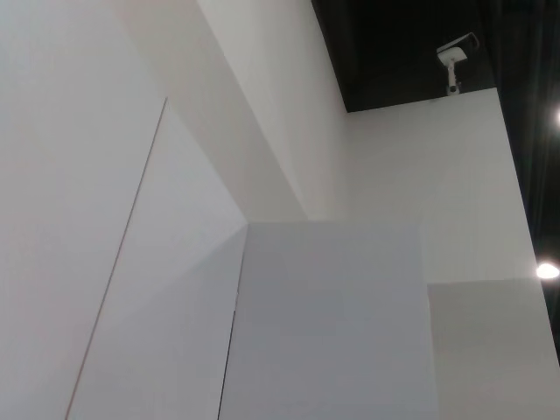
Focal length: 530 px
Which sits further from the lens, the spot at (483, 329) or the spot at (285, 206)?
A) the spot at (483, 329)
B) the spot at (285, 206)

A

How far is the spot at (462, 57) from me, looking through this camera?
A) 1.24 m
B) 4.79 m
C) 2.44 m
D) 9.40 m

C

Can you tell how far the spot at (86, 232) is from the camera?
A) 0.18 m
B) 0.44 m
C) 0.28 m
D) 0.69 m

D

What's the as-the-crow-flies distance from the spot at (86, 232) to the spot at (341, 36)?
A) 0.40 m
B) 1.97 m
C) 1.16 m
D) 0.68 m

B

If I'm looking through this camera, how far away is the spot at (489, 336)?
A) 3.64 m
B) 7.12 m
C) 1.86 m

C

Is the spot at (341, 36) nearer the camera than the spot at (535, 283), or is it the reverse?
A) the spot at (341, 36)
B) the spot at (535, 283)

B

